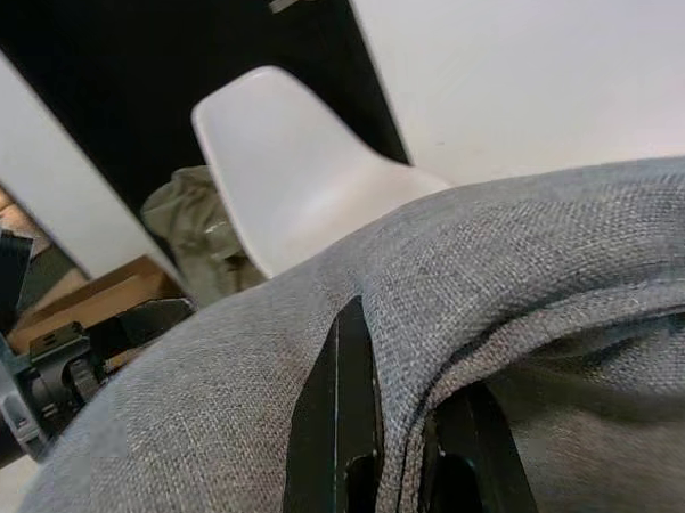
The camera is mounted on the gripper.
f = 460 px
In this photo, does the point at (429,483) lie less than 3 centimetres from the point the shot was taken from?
No
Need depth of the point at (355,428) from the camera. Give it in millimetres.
Approx. 67 millimetres
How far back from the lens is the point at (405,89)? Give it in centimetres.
Approx. 96.0 centimetres
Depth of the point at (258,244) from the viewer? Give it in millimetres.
Approx. 1004 millimetres
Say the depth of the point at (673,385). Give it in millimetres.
Approx. 88 millimetres
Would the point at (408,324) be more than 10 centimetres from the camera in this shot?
No
